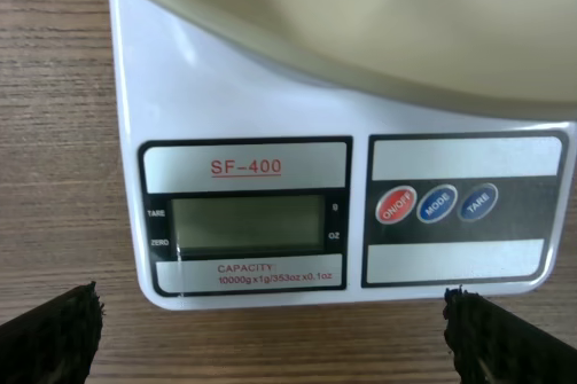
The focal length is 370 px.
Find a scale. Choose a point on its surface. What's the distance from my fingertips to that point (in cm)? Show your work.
Where the fingertips would meet: pixel (278, 310), depth ~ 9.5 cm
Scale: pixel (322, 194), depth ~ 12.4 cm
Forward = object depth - fingertip depth = 12.4 - 9.5 = 2.9 cm
Right of the fingertips ~ 1.4 cm
Down from the fingertips ~ -2.9 cm
Total distance = sqrt(forward**2 + right**2 + down**2) = sqrt(2.9**2 + 1.4**2 + (-2.9)**2) = 4.3 cm
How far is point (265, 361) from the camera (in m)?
0.154
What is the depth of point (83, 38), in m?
0.132
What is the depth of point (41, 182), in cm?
13.9
